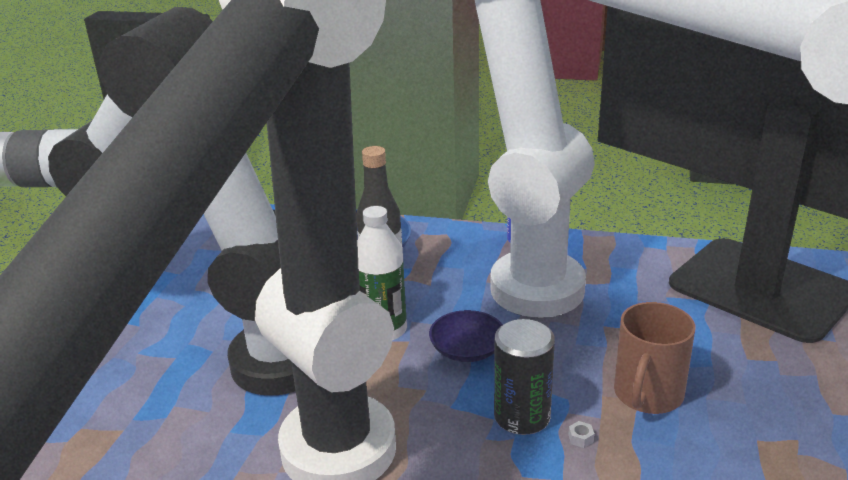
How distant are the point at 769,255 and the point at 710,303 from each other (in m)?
0.101

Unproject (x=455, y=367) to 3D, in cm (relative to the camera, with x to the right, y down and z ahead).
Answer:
(4.0, 16.3, 108.3)

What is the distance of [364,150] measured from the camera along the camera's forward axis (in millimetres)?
1107

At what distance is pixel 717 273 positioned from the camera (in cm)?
122.6

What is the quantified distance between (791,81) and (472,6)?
67.26 inches

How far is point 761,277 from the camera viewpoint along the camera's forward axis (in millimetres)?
1164

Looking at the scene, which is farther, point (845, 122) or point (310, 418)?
point (845, 122)

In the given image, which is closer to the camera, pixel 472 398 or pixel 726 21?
pixel 726 21

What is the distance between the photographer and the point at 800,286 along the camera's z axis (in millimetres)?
1191

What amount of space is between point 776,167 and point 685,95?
0.161m

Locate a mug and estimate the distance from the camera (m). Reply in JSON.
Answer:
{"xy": [653, 361], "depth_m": 0.959}

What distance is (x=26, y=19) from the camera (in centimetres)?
503.3

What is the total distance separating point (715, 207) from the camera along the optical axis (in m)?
2.811

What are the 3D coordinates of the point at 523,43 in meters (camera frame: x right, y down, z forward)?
(0.119, -0.236, 1.017)

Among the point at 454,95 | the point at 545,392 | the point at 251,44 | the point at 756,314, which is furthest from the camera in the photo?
the point at 454,95

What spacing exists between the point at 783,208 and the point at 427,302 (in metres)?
0.491

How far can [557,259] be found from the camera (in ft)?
3.781

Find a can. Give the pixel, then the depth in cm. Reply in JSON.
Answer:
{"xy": [523, 376], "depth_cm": 92.6}

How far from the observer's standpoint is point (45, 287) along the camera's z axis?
47.4 centimetres
